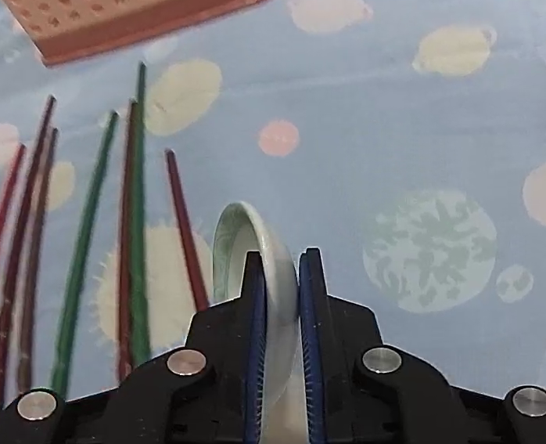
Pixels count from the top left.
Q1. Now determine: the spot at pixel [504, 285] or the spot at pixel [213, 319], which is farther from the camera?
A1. The spot at pixel [504, 285]

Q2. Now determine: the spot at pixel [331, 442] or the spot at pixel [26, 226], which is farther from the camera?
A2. The spot at pixel [26, 226]

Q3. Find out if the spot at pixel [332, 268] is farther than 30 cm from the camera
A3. No

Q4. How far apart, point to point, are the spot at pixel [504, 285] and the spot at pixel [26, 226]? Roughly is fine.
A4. 24 cm

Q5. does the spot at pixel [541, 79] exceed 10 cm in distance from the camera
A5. Yes

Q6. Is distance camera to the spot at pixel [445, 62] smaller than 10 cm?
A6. No

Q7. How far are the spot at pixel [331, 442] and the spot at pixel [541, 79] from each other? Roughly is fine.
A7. 19 cm

